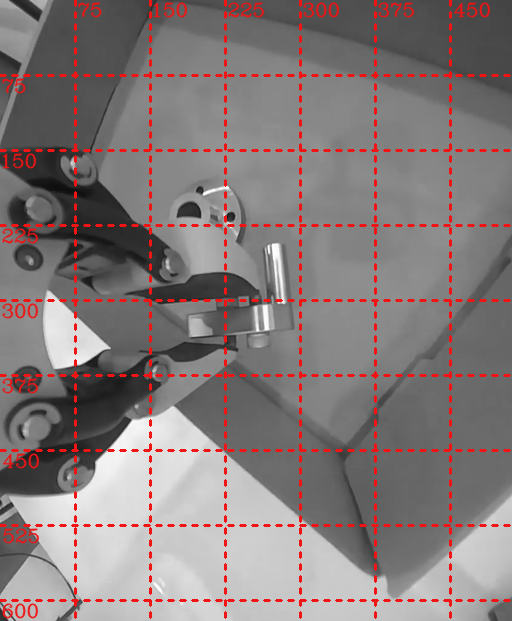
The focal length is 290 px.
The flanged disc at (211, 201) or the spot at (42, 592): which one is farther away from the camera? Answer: spot at (42, 592)
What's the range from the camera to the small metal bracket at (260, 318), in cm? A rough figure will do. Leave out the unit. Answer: 13
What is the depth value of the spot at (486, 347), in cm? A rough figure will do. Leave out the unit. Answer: 13
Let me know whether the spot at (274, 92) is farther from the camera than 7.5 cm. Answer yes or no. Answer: yes
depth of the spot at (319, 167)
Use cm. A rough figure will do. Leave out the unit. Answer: 17
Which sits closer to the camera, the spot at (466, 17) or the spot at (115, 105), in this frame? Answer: spot at (466, 17)
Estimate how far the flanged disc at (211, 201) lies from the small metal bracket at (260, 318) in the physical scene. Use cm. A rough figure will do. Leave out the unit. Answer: 10
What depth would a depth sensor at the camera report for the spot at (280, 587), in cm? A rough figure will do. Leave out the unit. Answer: 20
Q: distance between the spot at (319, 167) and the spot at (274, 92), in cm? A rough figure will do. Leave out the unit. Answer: 6
